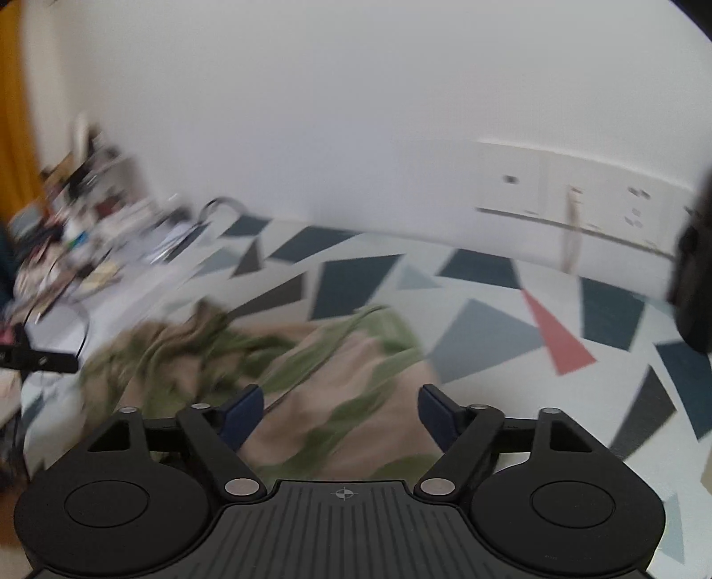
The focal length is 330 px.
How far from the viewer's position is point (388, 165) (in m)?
0.441

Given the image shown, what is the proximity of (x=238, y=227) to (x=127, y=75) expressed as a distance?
1.890 feet

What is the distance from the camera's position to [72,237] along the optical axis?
786 millimetres

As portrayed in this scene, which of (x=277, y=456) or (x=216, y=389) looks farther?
(x=216, y=389)

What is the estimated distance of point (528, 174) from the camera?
0.331 meters

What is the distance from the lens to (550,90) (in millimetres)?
255

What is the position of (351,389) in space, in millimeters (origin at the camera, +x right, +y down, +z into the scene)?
(8, 54, 221)

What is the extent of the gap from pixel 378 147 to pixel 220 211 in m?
0.423

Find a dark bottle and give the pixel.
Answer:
(694, 276)

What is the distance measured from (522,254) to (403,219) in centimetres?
18.3

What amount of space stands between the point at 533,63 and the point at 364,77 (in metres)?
0.223

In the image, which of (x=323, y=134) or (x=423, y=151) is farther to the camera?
(x=323, y=134)

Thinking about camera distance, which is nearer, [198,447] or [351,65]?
[198,447]

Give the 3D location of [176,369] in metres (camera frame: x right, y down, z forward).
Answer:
(-0.150, 0.055, 0.279)

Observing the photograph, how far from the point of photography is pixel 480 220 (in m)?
0.409

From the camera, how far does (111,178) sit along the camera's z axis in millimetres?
761

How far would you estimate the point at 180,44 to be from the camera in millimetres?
456

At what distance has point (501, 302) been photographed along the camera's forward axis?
13.62 inches
